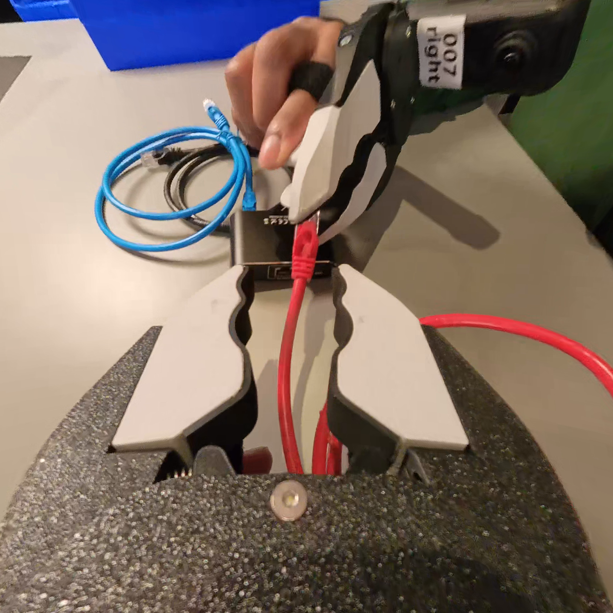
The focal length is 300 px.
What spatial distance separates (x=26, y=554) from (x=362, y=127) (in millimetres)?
191

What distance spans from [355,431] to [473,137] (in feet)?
1.183

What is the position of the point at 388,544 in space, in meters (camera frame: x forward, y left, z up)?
(0.047, -0.012, -0.035)

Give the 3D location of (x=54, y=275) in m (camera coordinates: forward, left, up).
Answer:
(0.227, 0.198, 0.025)

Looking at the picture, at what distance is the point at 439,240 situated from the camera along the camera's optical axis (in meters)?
0.253

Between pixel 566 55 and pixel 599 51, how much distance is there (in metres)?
0.144

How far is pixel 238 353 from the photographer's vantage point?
8.2 cm

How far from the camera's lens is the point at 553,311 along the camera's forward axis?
0.224 m

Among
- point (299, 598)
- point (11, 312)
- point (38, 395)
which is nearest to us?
point (299, 598)

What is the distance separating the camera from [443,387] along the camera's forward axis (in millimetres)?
76

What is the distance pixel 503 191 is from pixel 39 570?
0.352 metres

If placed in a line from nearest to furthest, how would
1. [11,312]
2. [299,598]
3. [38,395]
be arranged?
[299,598] → [38,395] → [11,312]

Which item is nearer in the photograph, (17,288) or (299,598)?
(299,598)

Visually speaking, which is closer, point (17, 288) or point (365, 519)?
point (365, 519)

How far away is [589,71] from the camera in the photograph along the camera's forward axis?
242 mm

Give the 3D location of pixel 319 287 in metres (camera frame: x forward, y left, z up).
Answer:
(0.229, -0.009, 0.015)

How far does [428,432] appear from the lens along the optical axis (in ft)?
0.218

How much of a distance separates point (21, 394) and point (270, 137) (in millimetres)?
218

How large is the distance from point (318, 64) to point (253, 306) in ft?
0.497

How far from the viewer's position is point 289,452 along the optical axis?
0.451 ft

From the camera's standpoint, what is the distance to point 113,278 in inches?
8.97

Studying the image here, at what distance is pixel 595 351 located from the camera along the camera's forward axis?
0.211 m
